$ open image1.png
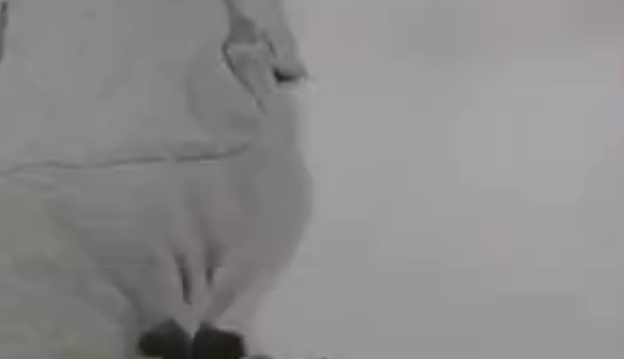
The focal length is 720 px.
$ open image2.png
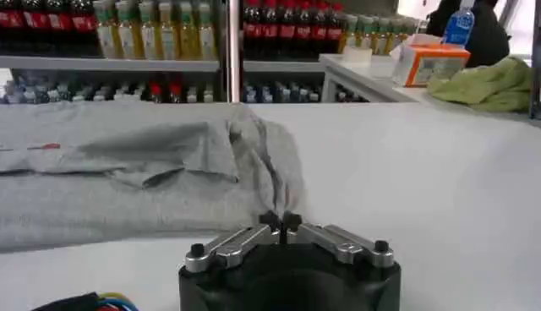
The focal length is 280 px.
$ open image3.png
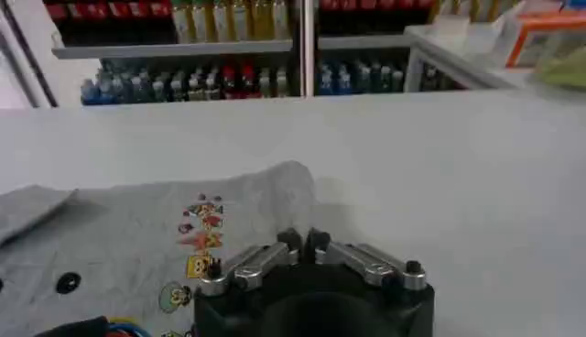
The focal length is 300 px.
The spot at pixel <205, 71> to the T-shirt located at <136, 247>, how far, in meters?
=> Approximately 1.227 meters.
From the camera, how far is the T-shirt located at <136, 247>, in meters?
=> The camera is 0.242 meters from the T-shirt located at <136, 247>.
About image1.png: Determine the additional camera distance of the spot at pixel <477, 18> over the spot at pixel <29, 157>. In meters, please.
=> Roughly 0.249 meters.
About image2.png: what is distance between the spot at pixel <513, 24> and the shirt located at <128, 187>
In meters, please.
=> It comes to 2.825 meters.
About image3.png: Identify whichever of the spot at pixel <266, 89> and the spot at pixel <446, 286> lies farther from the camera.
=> The spot at pixel <266, 89> is deeper.
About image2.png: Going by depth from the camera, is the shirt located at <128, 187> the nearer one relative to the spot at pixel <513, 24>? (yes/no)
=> Yes
